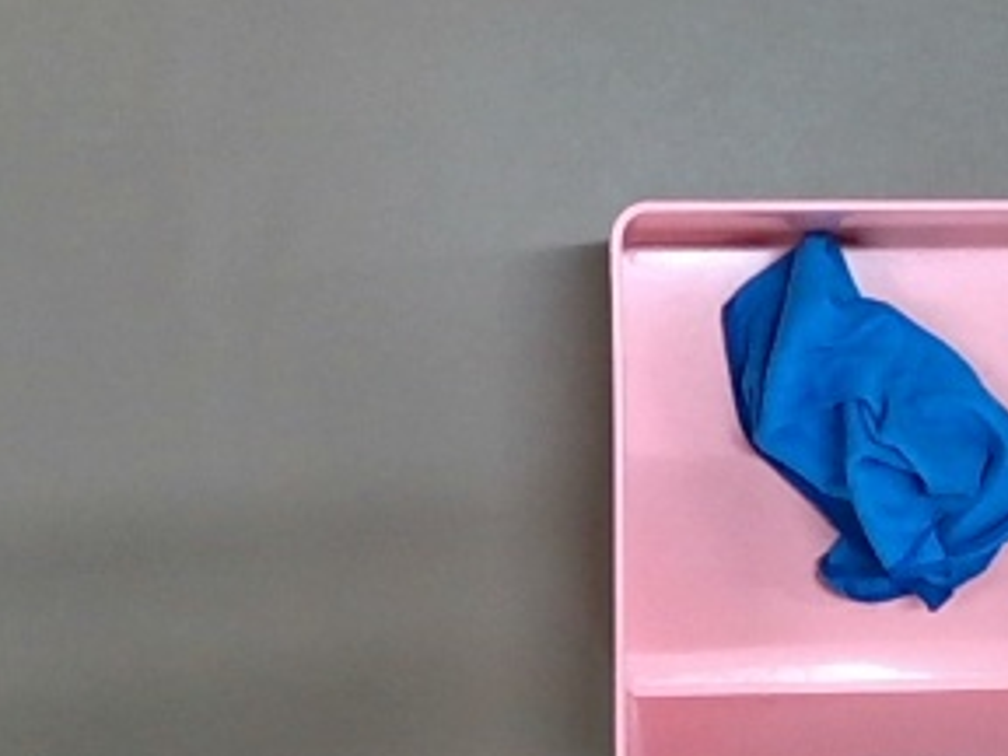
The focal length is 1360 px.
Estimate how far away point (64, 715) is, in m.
0.659
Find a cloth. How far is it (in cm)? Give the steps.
Pixel: (855, 400)
Opposite edges: (742, 292), (982, 571)
Span in the image = sqrt((982 - 742)^2 + (571 - 292)^2) = 368 px
Physical span: about 16.9 cm
Distance = focal length * physical span / span in the image = 1360 * 16.9 / 368 = 62.5 cm
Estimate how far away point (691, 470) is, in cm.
64.8
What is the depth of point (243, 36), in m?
0.622
